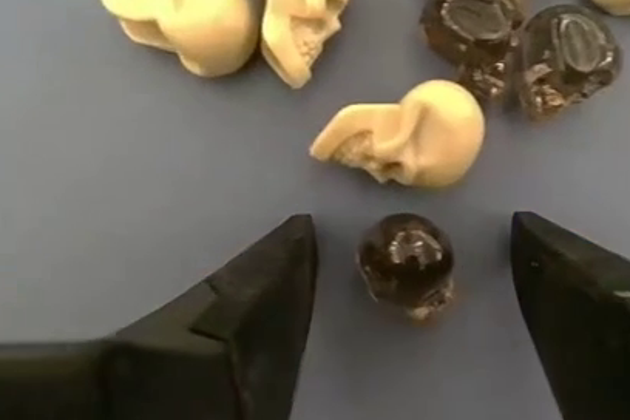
The estimated width of the dark grey skull at <406, 261> is 0.02 metres.
The camera's distance to the cream skull at <400, 136> comes out to 0.10 metres.
Relative to the camera, the blue worktop sits at a depth of 0.11 metres.
